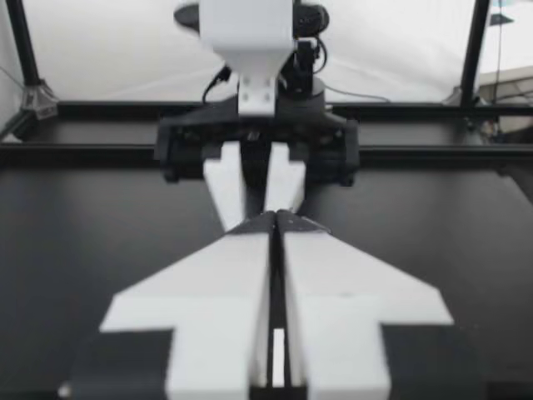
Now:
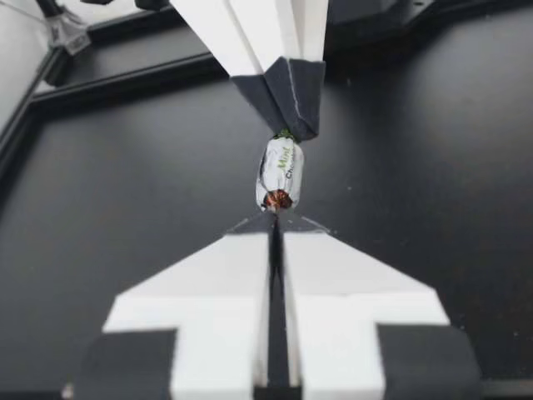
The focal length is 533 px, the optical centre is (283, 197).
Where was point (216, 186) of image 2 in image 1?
[150, 244]
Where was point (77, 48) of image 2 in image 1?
[44, 115]
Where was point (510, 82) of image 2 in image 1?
[378, 216]
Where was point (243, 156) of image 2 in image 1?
[175, 227]
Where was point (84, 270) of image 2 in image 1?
[25, 285]
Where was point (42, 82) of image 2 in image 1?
[10, 134]
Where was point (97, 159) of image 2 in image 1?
[49, 205]
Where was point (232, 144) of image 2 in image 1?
[168, 217]
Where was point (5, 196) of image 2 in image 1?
out of view
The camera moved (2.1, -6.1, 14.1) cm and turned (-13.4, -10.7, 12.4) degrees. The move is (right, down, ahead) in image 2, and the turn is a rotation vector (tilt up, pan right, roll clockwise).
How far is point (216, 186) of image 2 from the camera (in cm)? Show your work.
Match in image 1: (150, 244)
Lens distortion: small
Without the rotation = (150, 244) rotated by (13.4, 10.7, -12.4) degrees = (251, 136)
Disparity in y = 136 − 186 = -50 px
Pixels from centre = 136 − 197 = -61 px
Depth = (focal length × move down − pixels from centre × move ahead) ÷ disparity = (533 × (-6.1) − (-61) × 14.1) ÷ (-50) = (-3251.3 − (-860.1)) ÷ (-50) = -2391.2 ÷ (-50) = 47.8 cm
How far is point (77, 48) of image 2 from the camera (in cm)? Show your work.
Match in image 1: (44, 115)
Lens distortion: small
Without the rotation = (44, 115) rotated by (13.4, 10.7, -12.4) degrees = (121, 35)
Disparity in x = 121 − 77 = 44 px
Pixels from centre = 121 − 283 = -162 px
Depth = (focal length × move right − pixels from centre × move ahead) ÷ disparity = (533 × 2.1 − (-162) × 14.1) ÷ 44 = (1119.3 − (-2284.2)) ÷ 44 = 3403.5 ÷ 44 = 77.4 cm
